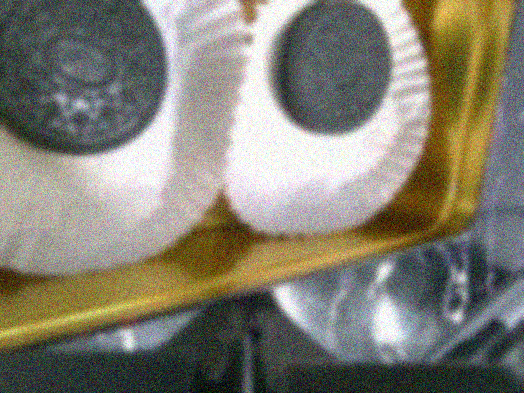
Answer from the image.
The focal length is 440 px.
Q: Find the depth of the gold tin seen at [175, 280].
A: about 0.115 m
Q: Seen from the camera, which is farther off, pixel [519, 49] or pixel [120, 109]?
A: pixel [519, 49]
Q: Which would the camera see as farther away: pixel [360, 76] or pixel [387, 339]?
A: pixel [387, 339]
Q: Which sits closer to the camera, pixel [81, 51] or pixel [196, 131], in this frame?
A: pixel [81, 51]
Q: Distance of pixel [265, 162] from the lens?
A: about 0.139 m
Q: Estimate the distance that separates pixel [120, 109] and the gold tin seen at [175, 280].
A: about 0.045 m
